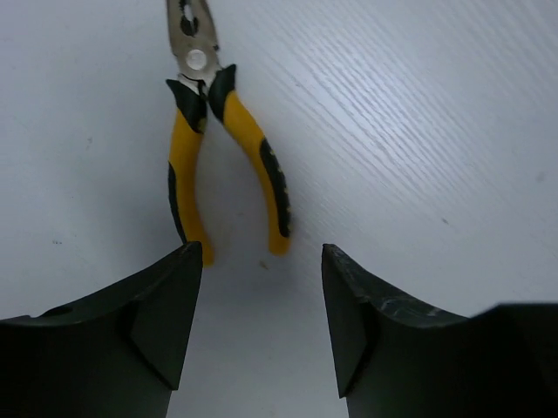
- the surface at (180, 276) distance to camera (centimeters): 12
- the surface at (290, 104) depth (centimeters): 17
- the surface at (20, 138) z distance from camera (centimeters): 18
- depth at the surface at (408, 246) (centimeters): 19
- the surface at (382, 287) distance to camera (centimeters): 9
